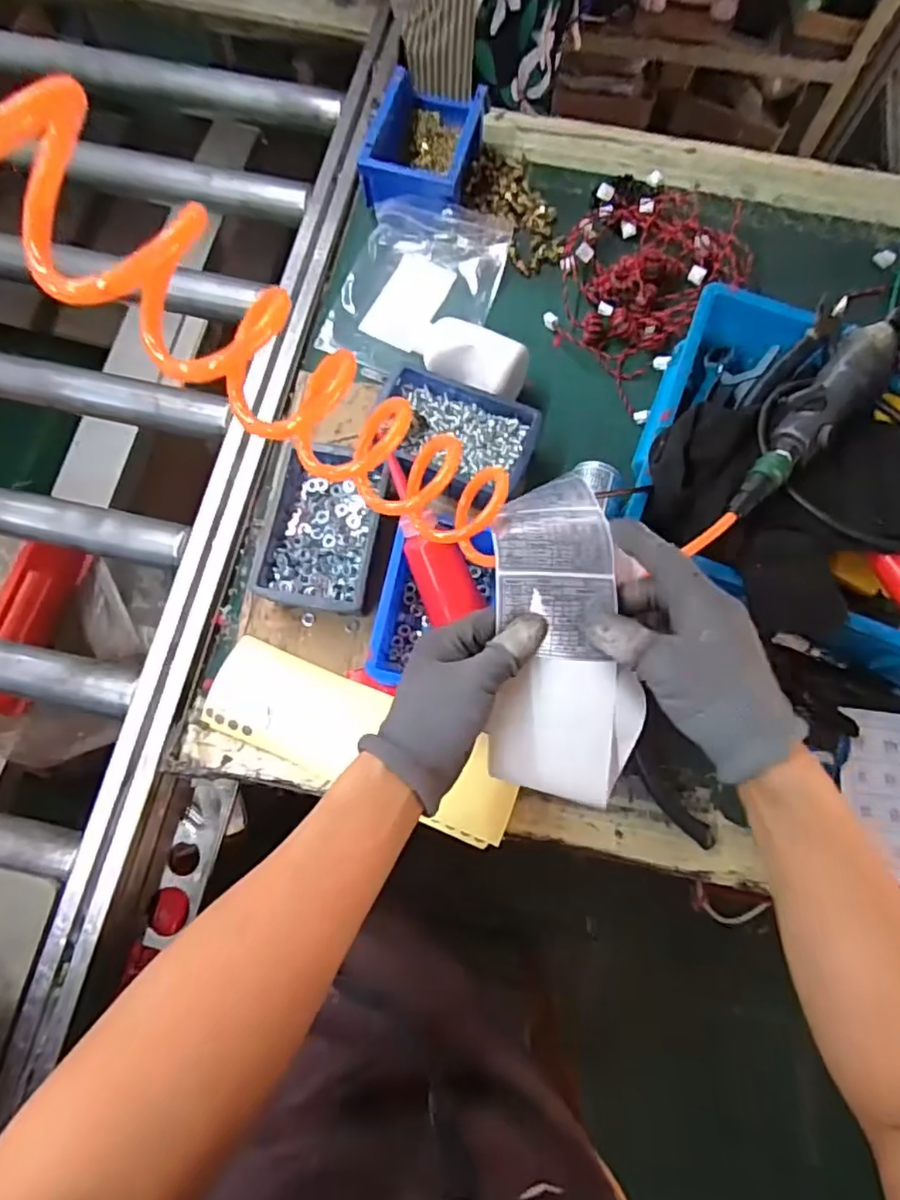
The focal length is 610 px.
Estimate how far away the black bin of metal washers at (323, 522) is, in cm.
54.0
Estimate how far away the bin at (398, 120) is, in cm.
65.0
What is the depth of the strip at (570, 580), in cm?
39.3
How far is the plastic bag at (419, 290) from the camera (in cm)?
61.9
